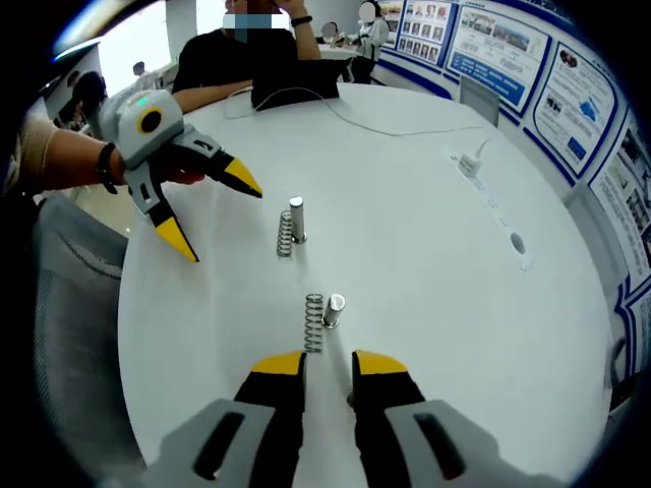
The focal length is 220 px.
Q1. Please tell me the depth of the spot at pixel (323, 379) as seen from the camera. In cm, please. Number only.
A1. 15.9

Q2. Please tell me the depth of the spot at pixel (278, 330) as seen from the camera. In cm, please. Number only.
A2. 17.8

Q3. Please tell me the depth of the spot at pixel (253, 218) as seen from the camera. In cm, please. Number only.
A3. 24.0

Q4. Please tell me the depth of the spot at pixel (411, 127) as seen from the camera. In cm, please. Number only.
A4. 40.9

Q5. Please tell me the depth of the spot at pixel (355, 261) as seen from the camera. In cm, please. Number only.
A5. 22.0

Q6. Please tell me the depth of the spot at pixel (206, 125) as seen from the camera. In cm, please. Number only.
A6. 37.3

